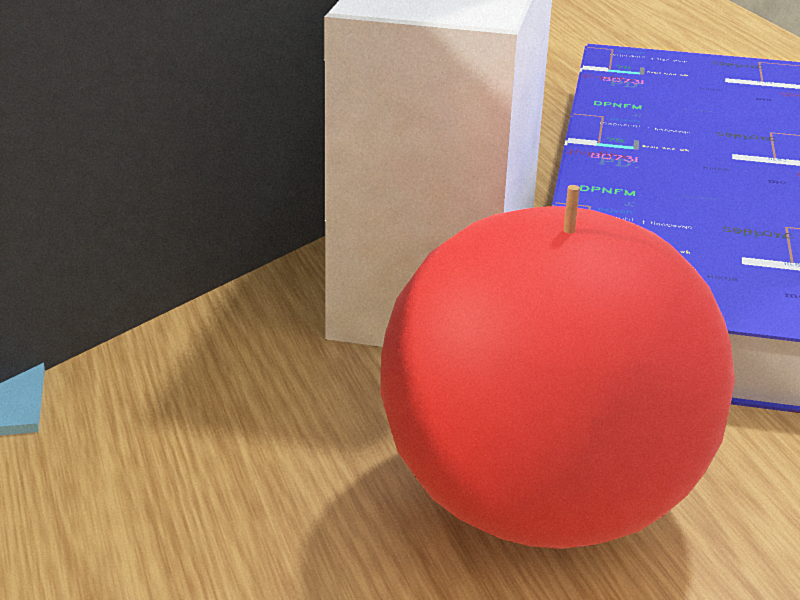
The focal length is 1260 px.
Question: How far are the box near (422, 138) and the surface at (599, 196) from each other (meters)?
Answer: 0.095 meters

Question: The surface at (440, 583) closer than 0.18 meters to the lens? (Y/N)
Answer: N

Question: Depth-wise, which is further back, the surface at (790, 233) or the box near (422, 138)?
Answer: The surface at (790, 233)

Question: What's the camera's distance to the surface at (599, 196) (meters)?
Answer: 0.403 meters

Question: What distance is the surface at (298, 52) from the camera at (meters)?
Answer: 0.383 meters

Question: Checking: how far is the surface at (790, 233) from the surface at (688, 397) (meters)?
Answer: 0.147 meters

